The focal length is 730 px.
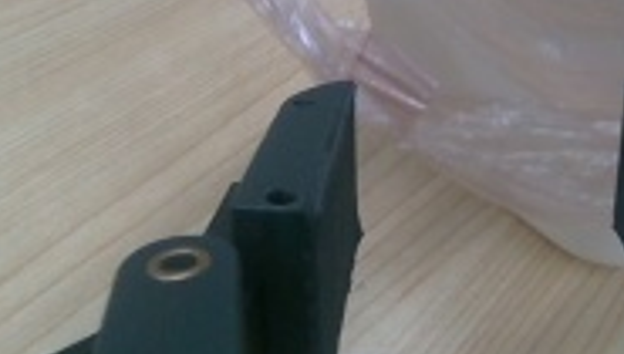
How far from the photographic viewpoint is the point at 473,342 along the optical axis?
179 mm

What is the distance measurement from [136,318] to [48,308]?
0.145m

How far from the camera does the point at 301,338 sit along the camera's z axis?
0.264 ft

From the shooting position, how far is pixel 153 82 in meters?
0.233

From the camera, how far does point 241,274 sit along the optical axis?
3.08 inches

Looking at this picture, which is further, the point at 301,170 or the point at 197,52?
the point at 197,52

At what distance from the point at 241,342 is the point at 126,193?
0.515ft

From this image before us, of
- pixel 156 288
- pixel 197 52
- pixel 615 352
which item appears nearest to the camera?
pixel 156 288

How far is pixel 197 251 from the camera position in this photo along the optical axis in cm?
7.6

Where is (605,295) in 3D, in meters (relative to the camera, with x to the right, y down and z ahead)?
(0.074, 0.030, 0.179)

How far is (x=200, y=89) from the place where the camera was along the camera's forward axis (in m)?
0.229

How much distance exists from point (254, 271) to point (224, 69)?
0.161 m

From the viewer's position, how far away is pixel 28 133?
0.754 feet

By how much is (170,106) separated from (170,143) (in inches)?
0.53

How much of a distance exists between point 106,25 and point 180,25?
25 millimetres

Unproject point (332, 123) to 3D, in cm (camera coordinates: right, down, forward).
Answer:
(0.3, -0.7, 9.4)

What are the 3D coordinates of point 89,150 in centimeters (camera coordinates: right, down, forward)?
(-6.4, -0.9, 22.4)

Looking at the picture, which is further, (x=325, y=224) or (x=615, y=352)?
(x=615, y=352)

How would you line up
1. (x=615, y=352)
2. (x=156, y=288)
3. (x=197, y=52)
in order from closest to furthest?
(x=156, y=288) < (x=615, y=352) < (x=197, y=52)

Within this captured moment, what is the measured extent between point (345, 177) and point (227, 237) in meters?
0.021

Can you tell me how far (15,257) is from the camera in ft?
0.690

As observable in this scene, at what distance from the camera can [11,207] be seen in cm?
21.8
